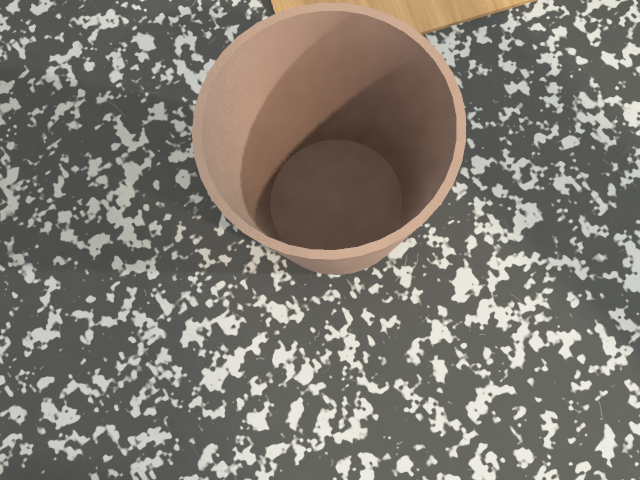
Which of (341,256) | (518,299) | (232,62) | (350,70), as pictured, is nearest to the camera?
(341,256)

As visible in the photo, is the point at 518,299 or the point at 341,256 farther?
the point at 518,299

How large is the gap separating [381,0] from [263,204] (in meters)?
0.111

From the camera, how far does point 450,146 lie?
0.261 metres

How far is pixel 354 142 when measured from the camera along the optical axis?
1.128 feet

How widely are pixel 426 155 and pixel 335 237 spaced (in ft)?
0.195

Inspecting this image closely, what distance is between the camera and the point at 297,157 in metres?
0.343

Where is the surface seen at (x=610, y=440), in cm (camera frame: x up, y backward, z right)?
(-7.8, -31.3, 11.3)

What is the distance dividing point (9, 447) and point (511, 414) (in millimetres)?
201

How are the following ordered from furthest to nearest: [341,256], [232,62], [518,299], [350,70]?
1. [518,299]
2. [350,70]
3. [232,62]
4. [341,256]

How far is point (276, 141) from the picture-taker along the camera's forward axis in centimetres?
32.5

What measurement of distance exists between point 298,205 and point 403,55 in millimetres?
89

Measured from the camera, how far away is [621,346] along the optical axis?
321mm

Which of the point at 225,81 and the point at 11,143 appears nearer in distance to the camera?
the point at 225,81

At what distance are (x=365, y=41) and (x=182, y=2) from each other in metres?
0.126

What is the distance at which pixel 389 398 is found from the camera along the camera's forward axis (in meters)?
0.321

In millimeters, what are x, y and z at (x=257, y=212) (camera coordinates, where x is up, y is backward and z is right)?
(11, -310, -24)

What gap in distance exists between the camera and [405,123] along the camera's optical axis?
1.001 ft

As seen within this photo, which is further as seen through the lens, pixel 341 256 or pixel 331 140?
pixel 331 140

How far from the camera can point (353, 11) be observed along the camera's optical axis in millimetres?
267

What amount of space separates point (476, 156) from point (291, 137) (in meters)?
0.080

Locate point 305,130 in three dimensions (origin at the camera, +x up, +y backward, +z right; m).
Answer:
(0.045, -0.333, -0.006)

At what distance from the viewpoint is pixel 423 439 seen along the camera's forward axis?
31.6 centimetres
